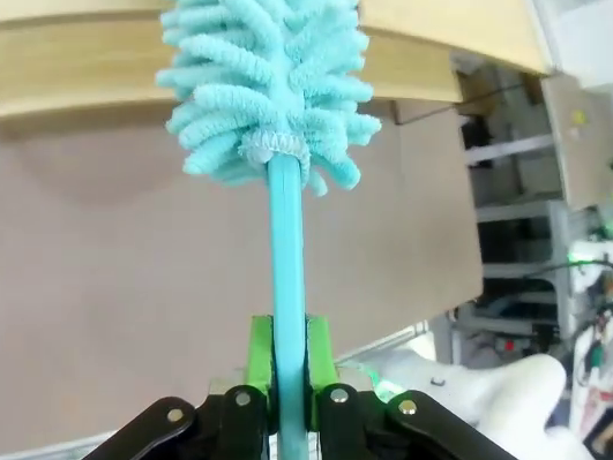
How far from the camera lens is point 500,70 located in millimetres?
2891

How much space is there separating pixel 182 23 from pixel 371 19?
0.241 metres

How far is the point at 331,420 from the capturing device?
0.095 m

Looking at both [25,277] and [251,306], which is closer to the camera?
[25,277]

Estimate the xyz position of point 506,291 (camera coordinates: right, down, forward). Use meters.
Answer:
(1.138, 0.337, 2.174)

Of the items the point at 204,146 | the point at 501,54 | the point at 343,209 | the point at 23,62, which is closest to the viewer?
the point at 204,146

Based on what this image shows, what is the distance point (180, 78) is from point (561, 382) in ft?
2.729

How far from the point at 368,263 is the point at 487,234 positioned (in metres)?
1.703

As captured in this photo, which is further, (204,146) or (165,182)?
(165,182)

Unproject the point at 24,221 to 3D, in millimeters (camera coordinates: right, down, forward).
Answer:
(-363, -14, 454)

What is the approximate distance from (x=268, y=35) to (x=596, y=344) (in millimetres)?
2112

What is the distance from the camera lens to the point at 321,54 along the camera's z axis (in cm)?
13.3

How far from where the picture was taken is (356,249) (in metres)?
0.735

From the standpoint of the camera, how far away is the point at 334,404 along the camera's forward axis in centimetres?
10.1

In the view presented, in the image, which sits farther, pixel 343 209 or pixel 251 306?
pixel 343 209

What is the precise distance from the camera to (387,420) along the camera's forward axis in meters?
0.097

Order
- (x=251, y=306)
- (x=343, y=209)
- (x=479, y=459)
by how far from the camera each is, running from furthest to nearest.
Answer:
(x=343, y=209) > (x=251, y=306) > (x=479, y=459)

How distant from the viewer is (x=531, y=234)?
2.370 m

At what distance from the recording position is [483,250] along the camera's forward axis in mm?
2152

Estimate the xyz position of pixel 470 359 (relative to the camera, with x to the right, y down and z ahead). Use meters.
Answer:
(0.990, 0.765, 2.292)

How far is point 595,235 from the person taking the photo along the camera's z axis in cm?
178.7

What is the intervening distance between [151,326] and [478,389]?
2.047ft

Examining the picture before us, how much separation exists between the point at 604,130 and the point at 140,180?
2366 mm
